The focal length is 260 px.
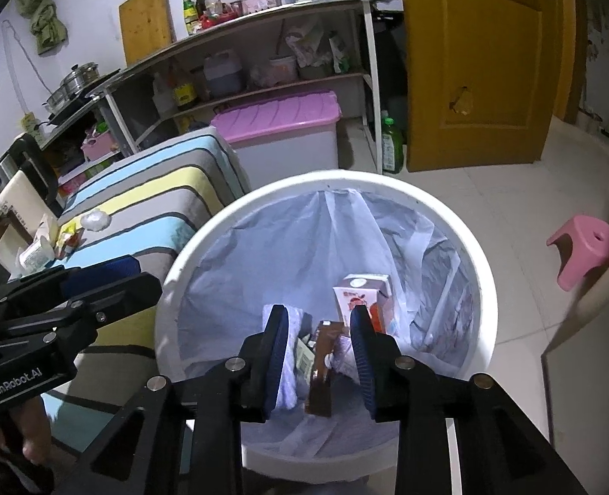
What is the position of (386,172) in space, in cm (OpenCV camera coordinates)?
(34.0, -31.3, 103.5)

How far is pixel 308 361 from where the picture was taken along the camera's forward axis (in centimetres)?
23.4

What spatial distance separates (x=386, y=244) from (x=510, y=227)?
0.86 meters

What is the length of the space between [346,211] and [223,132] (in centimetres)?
81.9

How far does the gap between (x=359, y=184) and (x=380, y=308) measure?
0.12 m

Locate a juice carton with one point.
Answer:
(364, 299)

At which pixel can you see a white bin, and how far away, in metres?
[489, 299], 0.131 metres

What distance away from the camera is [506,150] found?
91.1 cm

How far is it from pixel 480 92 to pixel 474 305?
3.400 feet

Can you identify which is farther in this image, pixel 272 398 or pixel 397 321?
pixel 397 321

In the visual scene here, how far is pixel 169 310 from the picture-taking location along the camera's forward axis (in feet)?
0.59

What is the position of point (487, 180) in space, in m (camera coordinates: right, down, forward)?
(0.807, -0.302, 0.939)

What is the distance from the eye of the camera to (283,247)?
0.882ft

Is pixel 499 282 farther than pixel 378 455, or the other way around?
pixel 499 282

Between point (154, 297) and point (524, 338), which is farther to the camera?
point (524, 338)

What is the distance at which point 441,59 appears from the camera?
0.65 meters

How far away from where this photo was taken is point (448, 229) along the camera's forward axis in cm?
17.8

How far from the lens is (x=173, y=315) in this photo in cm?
18.0

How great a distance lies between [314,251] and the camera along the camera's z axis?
27.5 cm
